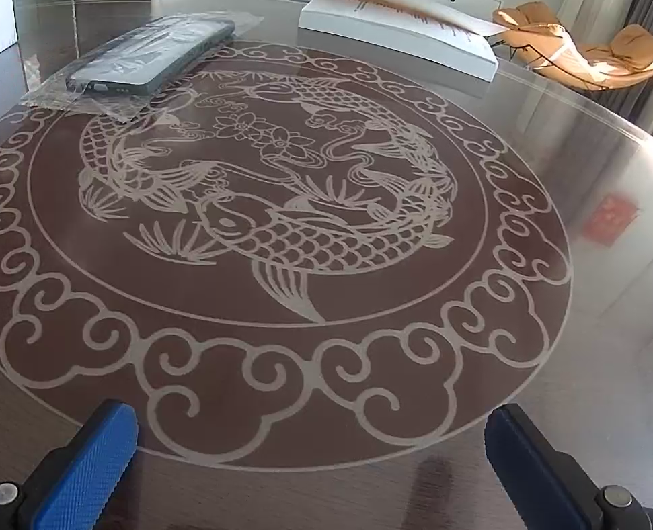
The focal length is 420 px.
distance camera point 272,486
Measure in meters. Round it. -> about 0.10 meters
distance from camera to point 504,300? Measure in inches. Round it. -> about 7 inches
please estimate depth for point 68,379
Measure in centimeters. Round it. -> about 11 centimeters
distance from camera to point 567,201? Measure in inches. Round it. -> about 10 inches
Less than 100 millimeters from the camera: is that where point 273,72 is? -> no
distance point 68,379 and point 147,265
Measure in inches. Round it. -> about 2 inches
